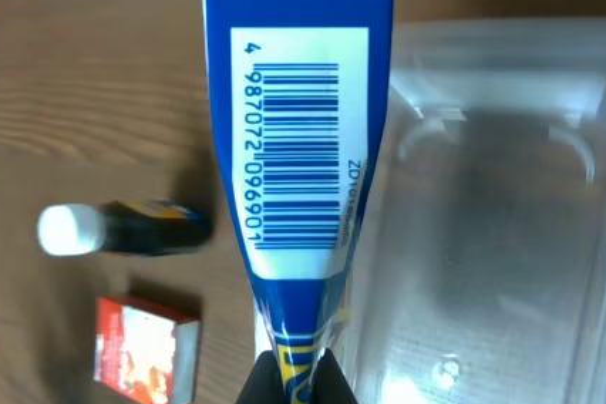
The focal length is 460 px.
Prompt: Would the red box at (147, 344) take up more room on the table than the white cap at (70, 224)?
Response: yes

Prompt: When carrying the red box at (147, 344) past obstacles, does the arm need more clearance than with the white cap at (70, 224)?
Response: yes

